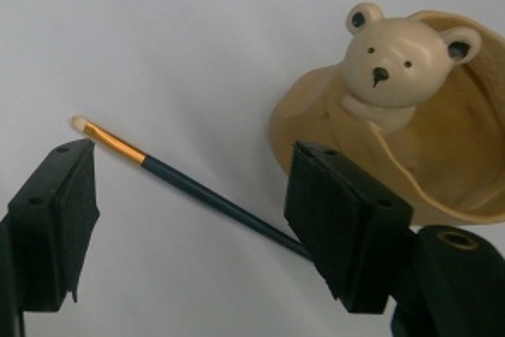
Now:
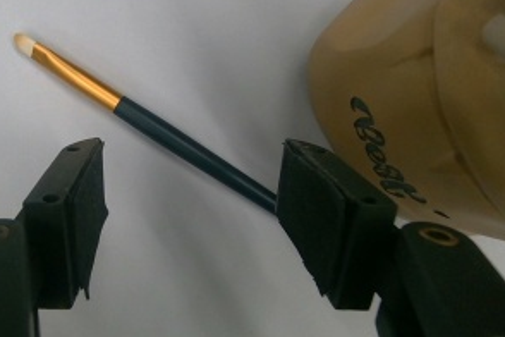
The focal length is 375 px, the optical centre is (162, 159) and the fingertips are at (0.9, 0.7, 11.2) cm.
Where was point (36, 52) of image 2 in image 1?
[87, 128]
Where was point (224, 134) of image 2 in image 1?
[218, 179]
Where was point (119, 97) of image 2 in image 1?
[144, 155]
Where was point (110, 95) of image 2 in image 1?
[139, 154]
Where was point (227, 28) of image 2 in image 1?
[213, 106]
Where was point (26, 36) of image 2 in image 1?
[81, 118]
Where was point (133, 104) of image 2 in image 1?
[154, 159]
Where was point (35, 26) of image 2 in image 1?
[85, 111]
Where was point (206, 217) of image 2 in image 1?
[212, 239]
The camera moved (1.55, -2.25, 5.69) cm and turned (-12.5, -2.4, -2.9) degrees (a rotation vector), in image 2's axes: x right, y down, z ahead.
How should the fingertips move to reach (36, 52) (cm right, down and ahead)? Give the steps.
Match in image 1: (87, 128)
Lens distortion: small
With the camera's turn undone = (87, 128) rotated by (12.5, 2.4, 2.9) degrees = (104, 40)
Disparity in x = 104 - 36 = 68 px
Pixels from centre = 104 - 162 = -58 px
Depth = (focal length × move right - pixels from centre × move ahead) / disparity = (375 × 1.55 - (-58) × 5.69) / 68 = (581.25 - (-330.02)) / 68 = 911.27 / 68 = 13.4 cm
Right of the camera = (x - centre x) × depth / focal length = (36 - 162) × 13.4 / 375 = -4.5 cm
Down from the camera = (y - centre y) × depth / focal length = (52 - 159) × 13.4 / 375 = -3.8 cm
Offset = (right, down, depth) - fingertips = (-4.5, -3.8, 13.4) - (0.9, 0.7, 11.2) = (-5.4, -4.5, 2.2) cm
Between the fingers? no
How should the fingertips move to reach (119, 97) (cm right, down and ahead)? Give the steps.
Match in image 1: (144, 155)
Lens distortion: small
With the camera's turn undone = (144, 155) rotated by (12.5, 2.4, 2.9) degrees = (162, 71)
Disparity in x = 162 - 119 = 43 px
Pixels from centre = 162 - 162 = 0 px
Depth = (focal length × move right - pixels from centre × move ahead) / disparity = (375 × 1.55 - 0 × 5.69) / 43 = (581.25 - 0) / 43 = 581.25 / 43 = 13.5 cm
Right of the camera = (x - centre x) × depth / focal length = (119 - 162) × 13.5 / 375 = -1.5 cm
Down from the camera = (y - centre y) × depth / focal length = (97 - 159) × 13.5 / 375 = -2.2 cm
Offset = (right, down, depth) - fingertips = (-1.5, -2.2, 13.5) - (0.9, 0.7, 11.2) = (-2.4, -2.9, 2.3) cm
Between the fingers? no
